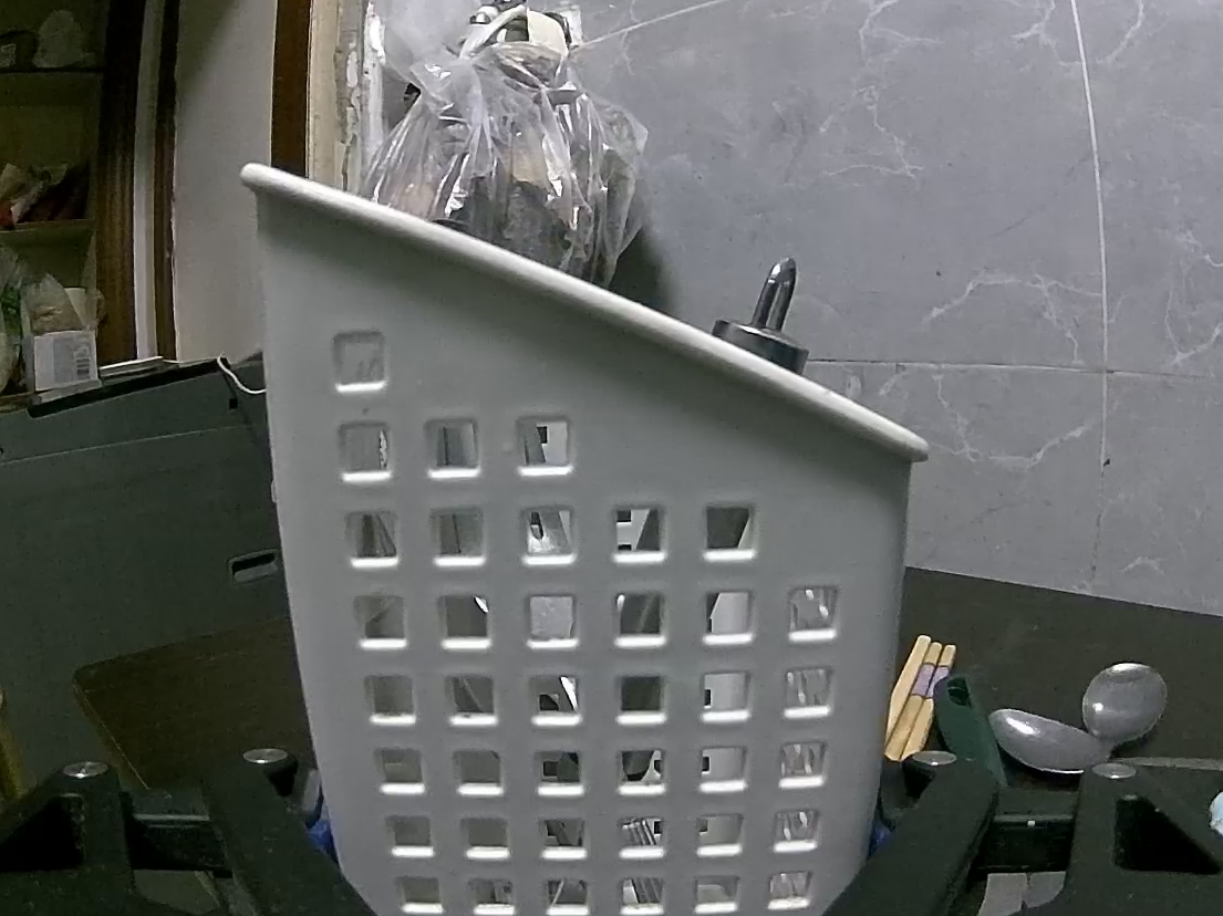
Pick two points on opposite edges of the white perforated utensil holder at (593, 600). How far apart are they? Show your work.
Physical size ≈ 7.3 cm
Opposite edges: (285, 559), (905, 544)
Size in pixels = sqrt((905 - 285)^2 + (559 - 544)^2) = 620 px
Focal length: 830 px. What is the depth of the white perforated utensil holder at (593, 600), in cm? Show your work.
Depth = focal length * physical size / size in pixels = 830 * 7.3 / 620 = 9.8 cm
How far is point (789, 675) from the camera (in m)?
0.095
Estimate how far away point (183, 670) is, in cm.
39.4
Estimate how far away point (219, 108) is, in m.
1.307
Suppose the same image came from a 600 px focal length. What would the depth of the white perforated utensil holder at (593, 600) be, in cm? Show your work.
Depth = focal length * physical size / size in pixels = 600 * 7.3 / 620 = 7.1 cm
